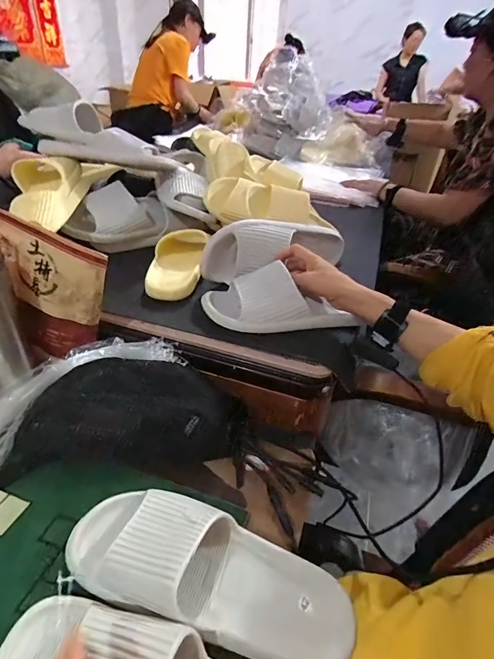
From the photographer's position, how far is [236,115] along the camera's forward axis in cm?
184.9

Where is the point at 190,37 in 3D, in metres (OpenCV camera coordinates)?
(-0.309, -1.603, 2.020)

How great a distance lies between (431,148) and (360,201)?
2.658 feet

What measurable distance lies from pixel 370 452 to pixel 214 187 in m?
0.620

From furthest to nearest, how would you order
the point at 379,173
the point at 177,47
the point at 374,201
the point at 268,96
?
1. the point at 177,47
2. the point at 268,96
3. the point at 379,173
4. the point at 374,201

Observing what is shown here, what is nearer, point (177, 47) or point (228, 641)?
point (228, 641)

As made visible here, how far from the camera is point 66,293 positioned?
1.592 ft

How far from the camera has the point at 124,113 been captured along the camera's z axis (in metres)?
2.015

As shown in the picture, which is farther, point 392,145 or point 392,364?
point 392,145

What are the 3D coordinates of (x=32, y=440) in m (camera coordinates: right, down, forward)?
(-0.274, 0.142, 0.472)

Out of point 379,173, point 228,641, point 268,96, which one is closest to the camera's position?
point 228,641

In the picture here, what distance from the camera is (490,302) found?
122.6 cm

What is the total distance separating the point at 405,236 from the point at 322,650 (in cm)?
112.6

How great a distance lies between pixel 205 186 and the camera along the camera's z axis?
782 millimetres

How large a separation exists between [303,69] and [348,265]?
106.9cm

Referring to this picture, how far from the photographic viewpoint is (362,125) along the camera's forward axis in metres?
1.598

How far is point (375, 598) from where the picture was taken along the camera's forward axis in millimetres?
385

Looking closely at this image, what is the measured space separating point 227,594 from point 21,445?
12.28 inches

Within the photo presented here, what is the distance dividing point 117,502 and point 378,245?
3.662ft

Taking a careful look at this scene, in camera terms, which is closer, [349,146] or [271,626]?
[271,626]

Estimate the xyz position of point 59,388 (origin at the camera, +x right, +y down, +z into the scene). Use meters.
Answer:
(-0.261, 0.083, 0.515)

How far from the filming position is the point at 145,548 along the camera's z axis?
0.346 meters

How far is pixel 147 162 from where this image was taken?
72.8 centimetres
